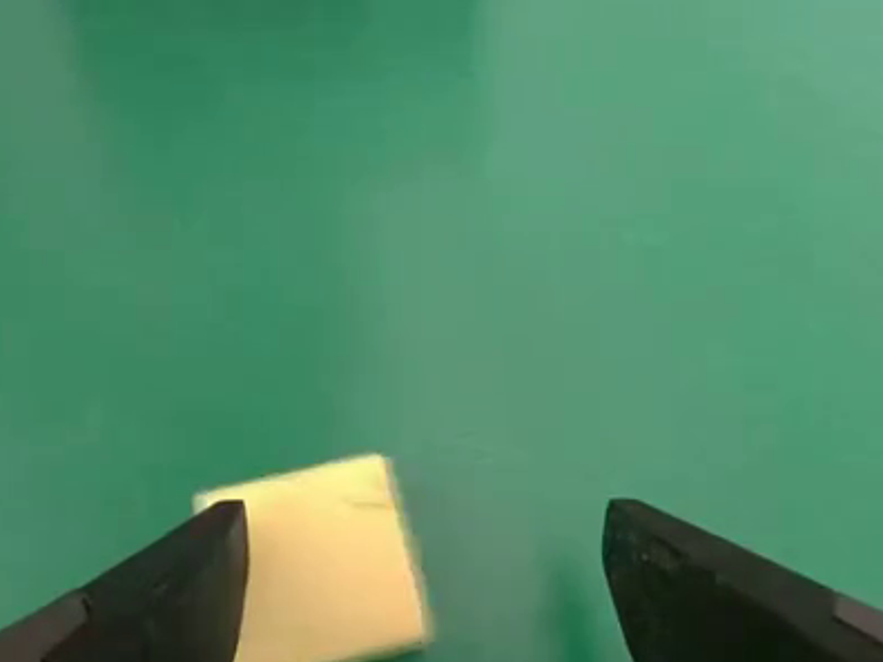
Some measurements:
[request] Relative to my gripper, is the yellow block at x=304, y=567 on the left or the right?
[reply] Should be left.
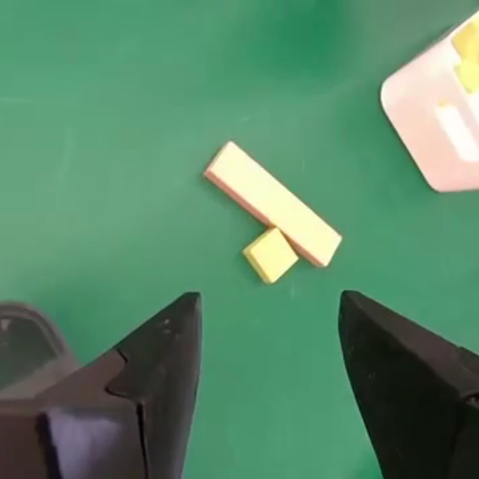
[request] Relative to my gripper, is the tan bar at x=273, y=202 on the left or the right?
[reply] Should be right.
